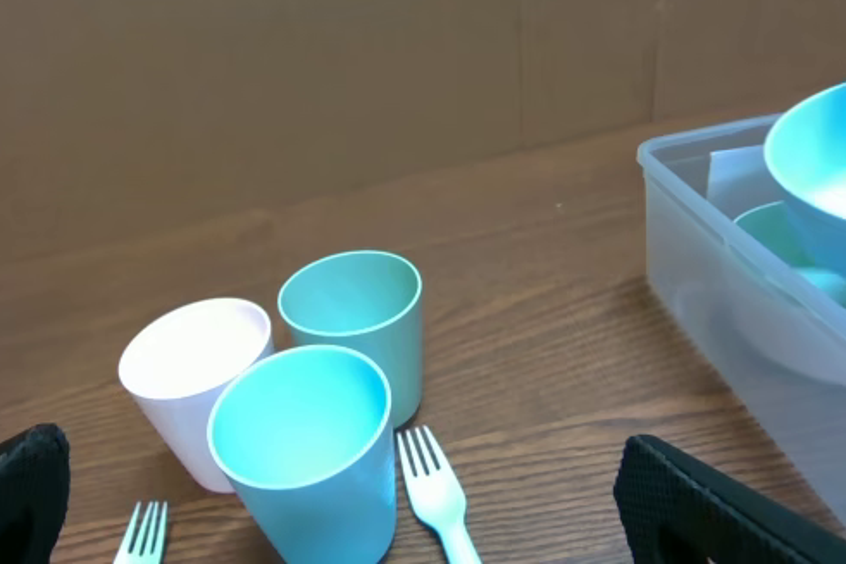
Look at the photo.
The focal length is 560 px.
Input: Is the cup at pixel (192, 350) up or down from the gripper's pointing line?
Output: down
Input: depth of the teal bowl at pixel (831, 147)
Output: 29.3 centimetres
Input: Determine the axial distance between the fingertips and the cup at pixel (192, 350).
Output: 17.7 centimetres
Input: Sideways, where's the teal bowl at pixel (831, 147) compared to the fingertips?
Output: right 25.6 centimetres
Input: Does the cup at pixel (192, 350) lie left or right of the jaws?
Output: left
